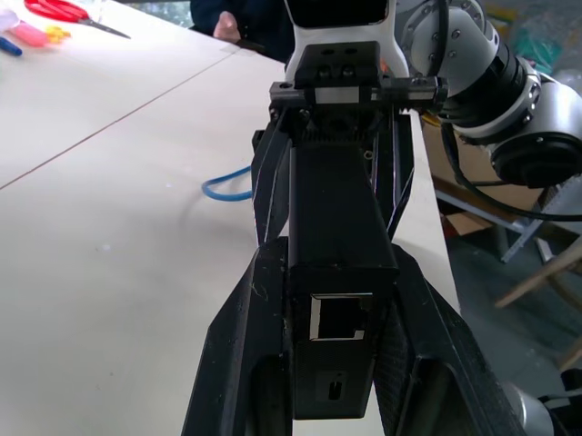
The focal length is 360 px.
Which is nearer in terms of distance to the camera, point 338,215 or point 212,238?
point 338,215

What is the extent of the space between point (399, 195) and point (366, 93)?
0.043 metres

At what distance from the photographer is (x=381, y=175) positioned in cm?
13.1

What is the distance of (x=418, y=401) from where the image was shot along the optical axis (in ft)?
0.199

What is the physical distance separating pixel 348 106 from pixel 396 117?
0.064 ft

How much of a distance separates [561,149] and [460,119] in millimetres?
71

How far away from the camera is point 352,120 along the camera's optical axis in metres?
0.144

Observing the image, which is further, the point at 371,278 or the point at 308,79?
the point at 308,79

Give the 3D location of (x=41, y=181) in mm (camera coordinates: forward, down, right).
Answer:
(272, -31, -193)

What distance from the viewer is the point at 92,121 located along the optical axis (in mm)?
347

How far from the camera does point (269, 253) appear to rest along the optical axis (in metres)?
0.081

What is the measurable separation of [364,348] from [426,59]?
0.204 meters

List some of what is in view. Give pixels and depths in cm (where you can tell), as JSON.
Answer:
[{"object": "box", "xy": [337, 272], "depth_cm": 6.5}, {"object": "cable", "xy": [227, 196]}]

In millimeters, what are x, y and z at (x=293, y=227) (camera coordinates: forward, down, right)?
(76, 1, 0)

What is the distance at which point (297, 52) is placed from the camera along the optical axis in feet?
0.532

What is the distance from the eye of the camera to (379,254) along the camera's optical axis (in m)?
0.068

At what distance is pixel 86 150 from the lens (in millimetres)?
311

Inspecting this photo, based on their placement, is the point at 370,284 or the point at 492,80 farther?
the point at 492,80
